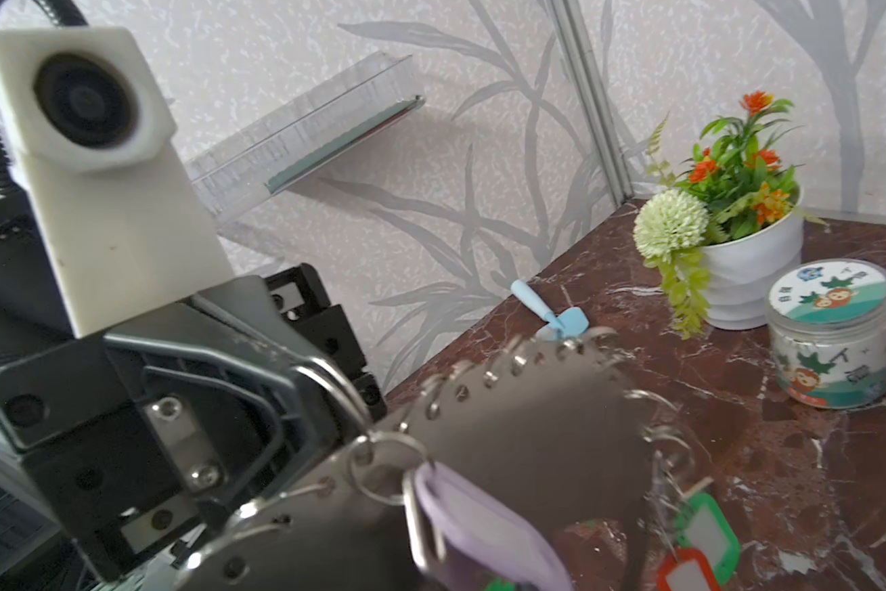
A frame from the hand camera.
Between the lilac tag and the jar, the one that comes first in depth is the lilac tag.
A straight line from the lilac tag near (477, 522) to the jar near (829, 311) would be 0.379 metres long.
The longest measurement of the lilac tag is around 0.039 metres.
The lilac tag measures 0.013 metres across.
